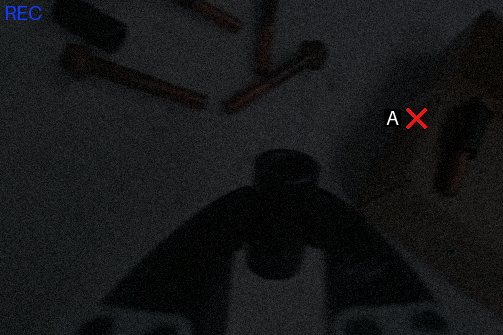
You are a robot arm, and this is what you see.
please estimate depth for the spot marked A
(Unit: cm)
About 21.6 cm.
